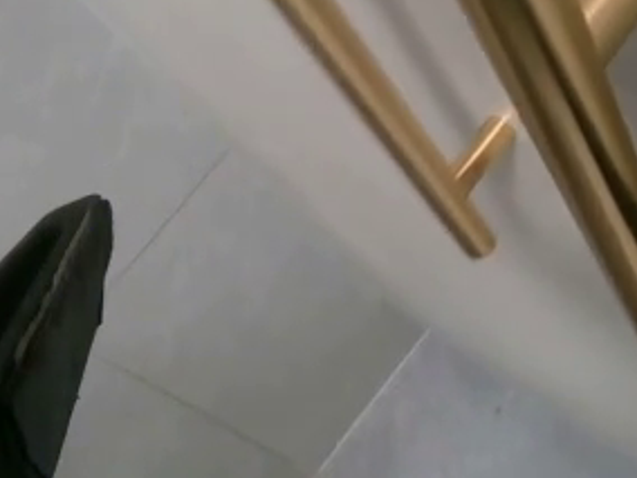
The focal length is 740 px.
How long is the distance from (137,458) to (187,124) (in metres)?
0.324

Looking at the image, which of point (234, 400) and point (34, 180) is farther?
point (234, 400)

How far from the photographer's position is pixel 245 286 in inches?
24.81

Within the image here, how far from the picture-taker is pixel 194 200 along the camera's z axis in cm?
57.4

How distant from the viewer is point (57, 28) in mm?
471

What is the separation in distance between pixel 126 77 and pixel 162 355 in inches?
9.46

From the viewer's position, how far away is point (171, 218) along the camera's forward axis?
567 mm

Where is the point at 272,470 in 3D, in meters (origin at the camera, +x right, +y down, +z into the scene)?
(-0.046, 0.247, 0.787)

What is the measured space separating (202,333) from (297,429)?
198mm

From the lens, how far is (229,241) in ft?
1.992

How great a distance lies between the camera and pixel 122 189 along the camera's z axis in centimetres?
53.6

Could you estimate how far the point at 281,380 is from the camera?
710 mm

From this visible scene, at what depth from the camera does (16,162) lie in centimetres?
49.0

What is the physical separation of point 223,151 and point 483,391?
433 mm

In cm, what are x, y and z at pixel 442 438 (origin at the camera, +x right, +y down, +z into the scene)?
(14.5, 22.8, 83.5)

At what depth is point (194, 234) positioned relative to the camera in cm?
58.4

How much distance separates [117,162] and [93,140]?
2.4 centimetres

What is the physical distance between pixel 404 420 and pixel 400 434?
0.018 metres

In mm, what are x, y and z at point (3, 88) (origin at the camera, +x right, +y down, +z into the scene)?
(-195, -94, 466)
